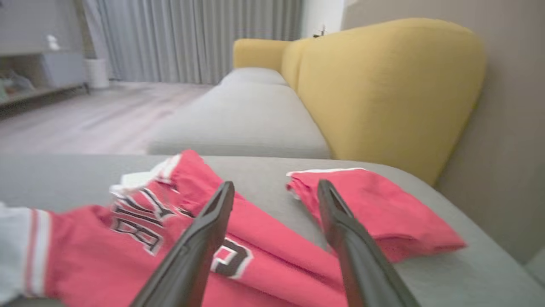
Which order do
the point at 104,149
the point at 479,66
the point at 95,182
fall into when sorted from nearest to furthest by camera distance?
the point at 95,182
the point at 479,66
the point at 104,149

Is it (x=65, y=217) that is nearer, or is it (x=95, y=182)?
(x=65, y=217)

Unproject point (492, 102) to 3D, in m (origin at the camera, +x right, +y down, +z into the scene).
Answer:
(0.558, -0.171, 0.506)

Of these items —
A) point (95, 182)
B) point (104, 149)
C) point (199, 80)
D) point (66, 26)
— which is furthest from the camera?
point (199, 80)

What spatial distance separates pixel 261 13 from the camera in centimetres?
303.6

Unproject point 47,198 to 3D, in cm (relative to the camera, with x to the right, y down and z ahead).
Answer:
(-31.4, 3.9, 27.7)

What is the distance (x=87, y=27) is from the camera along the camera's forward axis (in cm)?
241.4

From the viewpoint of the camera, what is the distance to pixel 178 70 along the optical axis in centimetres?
333.0

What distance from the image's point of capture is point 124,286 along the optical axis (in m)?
0.184

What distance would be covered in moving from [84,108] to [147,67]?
169.9cm

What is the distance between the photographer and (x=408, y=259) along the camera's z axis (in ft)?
0.783

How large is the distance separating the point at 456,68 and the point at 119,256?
724 mm

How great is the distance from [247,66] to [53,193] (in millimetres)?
2706

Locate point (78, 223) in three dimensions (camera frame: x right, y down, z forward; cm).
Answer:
(-20.5, 5.6, 21.3)

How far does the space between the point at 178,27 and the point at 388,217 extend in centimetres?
387.2

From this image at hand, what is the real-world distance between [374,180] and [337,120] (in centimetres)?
43.1

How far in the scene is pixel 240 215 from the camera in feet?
0.778

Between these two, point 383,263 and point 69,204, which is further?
point 69,204

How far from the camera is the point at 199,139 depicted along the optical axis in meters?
0.596

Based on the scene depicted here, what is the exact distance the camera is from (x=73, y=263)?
192 millimetres

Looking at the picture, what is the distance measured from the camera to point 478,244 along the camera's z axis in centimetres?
26.6

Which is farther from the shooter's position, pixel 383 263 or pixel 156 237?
pixel 156 237

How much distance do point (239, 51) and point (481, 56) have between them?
8.502 ft
